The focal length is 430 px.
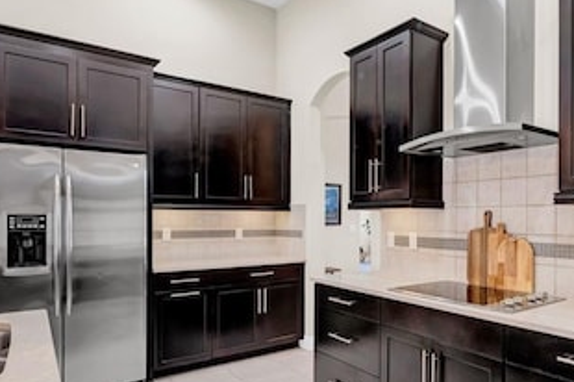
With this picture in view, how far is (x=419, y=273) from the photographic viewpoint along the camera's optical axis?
2.97 meters

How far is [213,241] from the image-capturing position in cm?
457

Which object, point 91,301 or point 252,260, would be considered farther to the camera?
point 252,260

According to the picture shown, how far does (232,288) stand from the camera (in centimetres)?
396

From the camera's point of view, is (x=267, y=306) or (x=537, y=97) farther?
(x=267, y=306)

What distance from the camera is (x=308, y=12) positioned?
460 cm

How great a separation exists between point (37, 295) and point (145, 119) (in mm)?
1528

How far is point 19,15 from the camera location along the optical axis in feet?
12.8

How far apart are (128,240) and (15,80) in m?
1.32

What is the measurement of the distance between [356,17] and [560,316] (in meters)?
3.11

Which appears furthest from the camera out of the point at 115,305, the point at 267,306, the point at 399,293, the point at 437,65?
the point at 267,306

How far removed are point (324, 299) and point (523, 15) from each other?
2123 mm

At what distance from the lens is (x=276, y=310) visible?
165 inches

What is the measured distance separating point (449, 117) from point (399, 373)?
68.7 inches

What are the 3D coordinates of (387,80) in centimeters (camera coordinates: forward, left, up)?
(295, -73, 75)

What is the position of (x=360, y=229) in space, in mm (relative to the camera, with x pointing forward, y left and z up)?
(3682, -682, -349)

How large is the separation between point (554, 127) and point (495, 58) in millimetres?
505

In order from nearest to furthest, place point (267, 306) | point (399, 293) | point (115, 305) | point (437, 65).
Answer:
1. point (399, 293)
2. point (437, 65)
3. point (115, 305)
4. point (267, 306)

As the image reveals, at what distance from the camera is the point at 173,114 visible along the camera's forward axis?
4.08 meters

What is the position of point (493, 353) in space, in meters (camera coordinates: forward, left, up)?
(1.74, -0.93, -0.73)

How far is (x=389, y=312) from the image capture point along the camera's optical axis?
2333 mm

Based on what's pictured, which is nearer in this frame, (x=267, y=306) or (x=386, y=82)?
(x=386, y=82)

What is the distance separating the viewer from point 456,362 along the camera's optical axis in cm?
191
